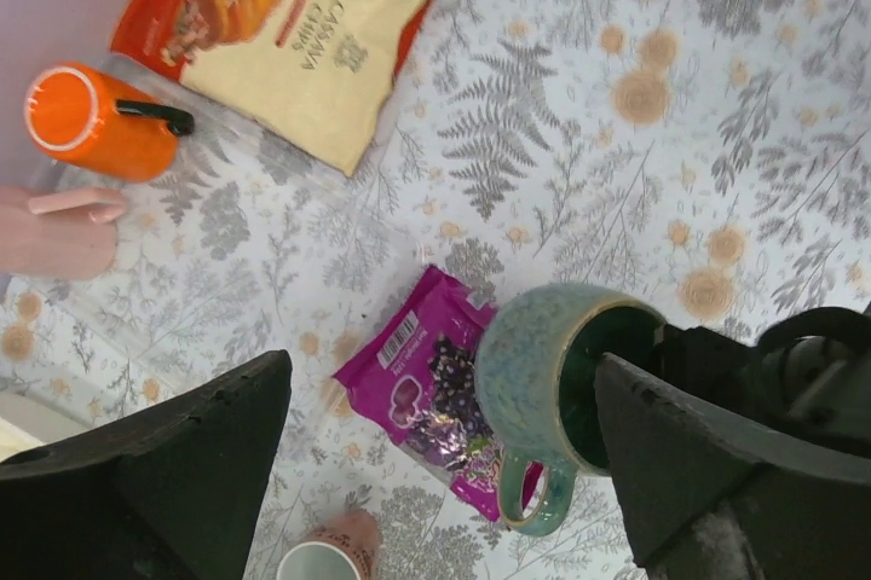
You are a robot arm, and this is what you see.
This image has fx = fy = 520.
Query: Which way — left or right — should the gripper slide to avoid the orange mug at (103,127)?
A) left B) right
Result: B)
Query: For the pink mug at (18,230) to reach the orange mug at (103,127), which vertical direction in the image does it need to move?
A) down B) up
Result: B)
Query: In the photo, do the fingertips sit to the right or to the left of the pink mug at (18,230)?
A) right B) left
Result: A)
